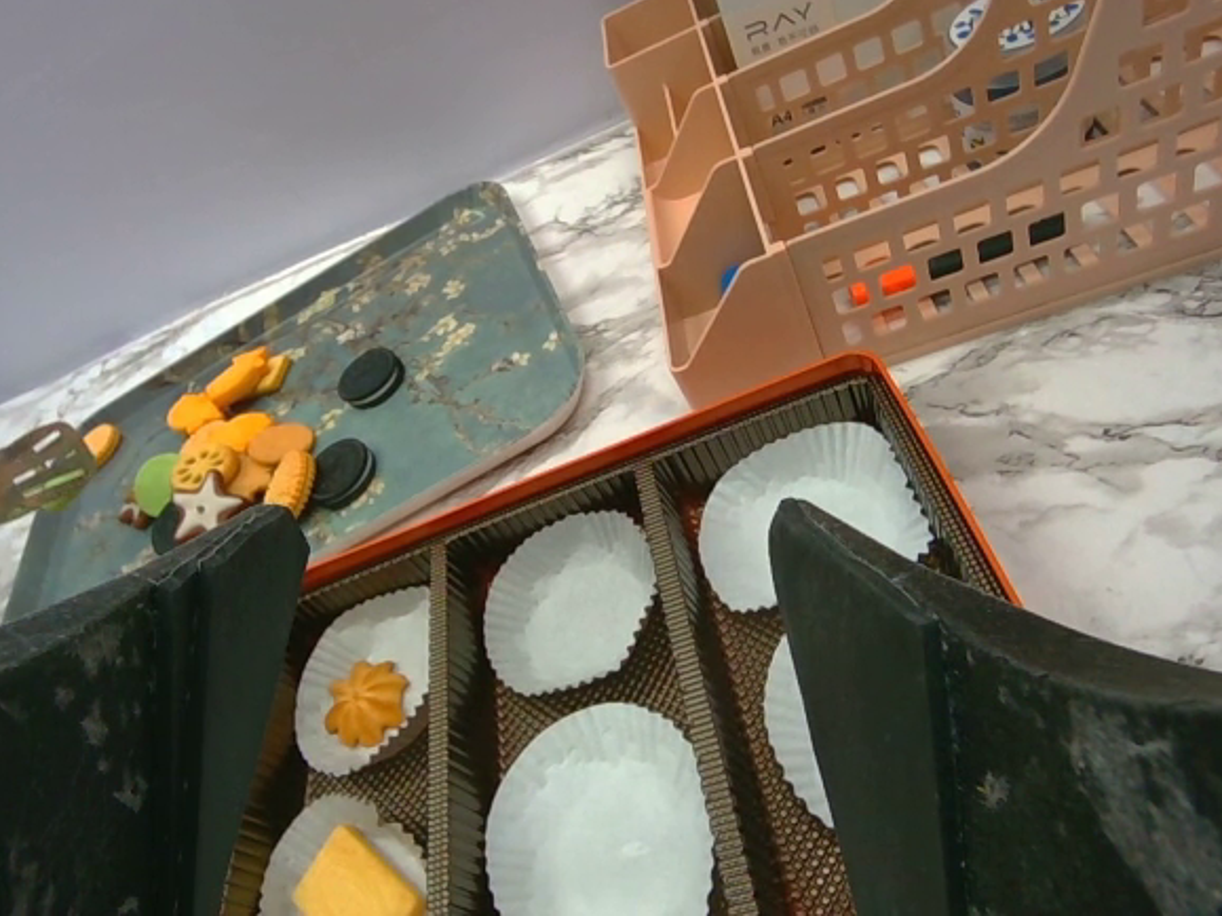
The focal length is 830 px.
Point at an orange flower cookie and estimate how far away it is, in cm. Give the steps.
Position in the image: (368, 701)
Edges: (361, 747), (371, 663)
Size in the image = √((371 - 361)² + (747 - 663)²) = 85 px
Actual size ≈ 3.8 cm
Distance = focal length · actual size / size in the image = 830 · 3.8 / 85 = 37.1 cm
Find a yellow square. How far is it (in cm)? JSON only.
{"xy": [355, 876], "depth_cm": 33.3}
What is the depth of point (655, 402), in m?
0.45
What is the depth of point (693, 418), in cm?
35.5
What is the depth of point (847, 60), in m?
0.44
